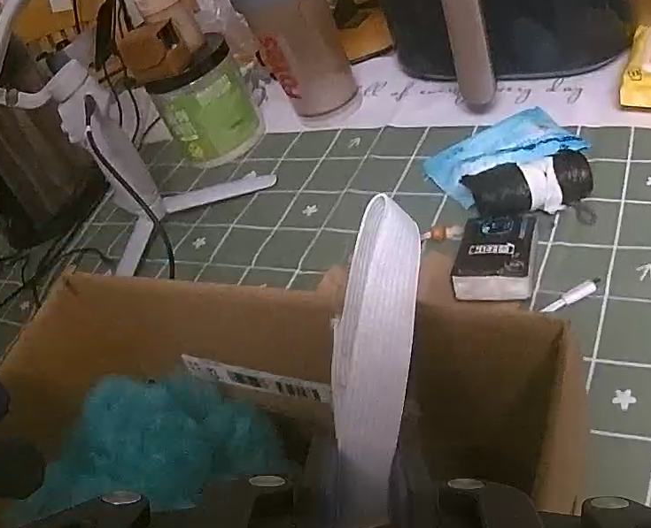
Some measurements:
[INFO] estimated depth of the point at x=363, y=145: 63 centimeters
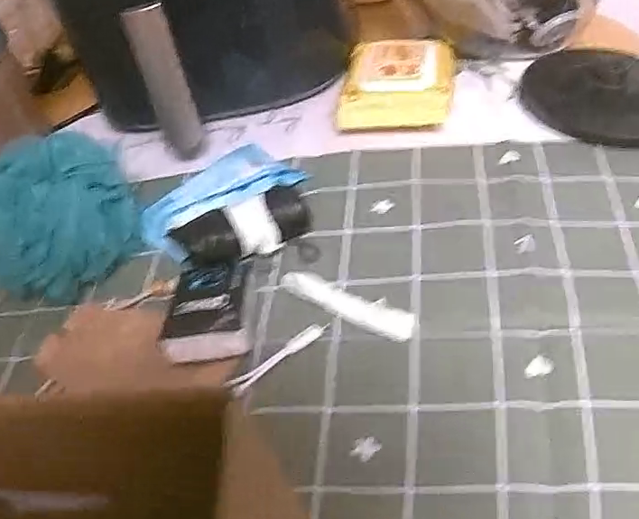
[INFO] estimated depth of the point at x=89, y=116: 71 centimeters
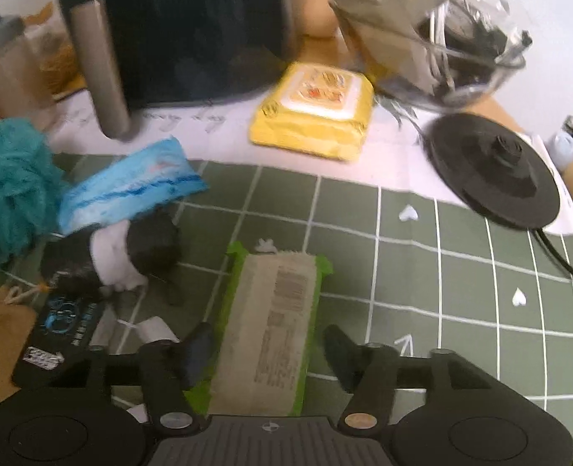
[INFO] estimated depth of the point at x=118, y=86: 21 centimeters
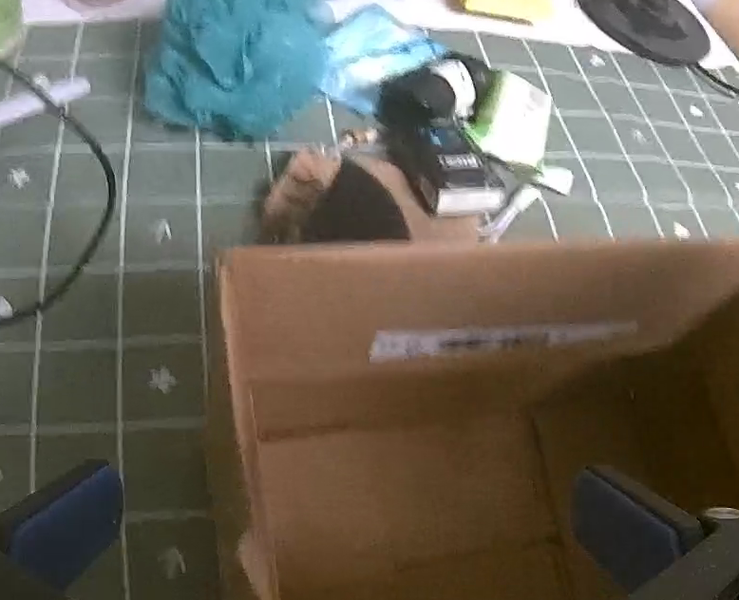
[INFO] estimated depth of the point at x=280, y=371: 29 centimeters
